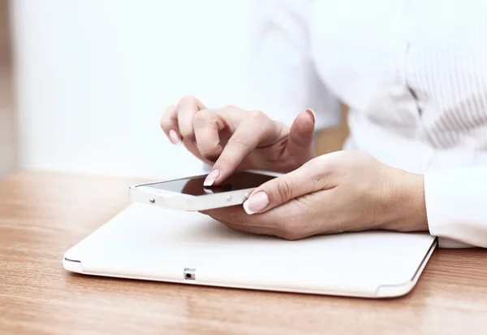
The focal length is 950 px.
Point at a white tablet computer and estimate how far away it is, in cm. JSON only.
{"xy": [248, 254], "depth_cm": 66.2}
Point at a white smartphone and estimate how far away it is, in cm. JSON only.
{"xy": [199, 192], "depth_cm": 67.1}
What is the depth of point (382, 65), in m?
0.875
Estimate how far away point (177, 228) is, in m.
0.723
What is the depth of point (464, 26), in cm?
81.1
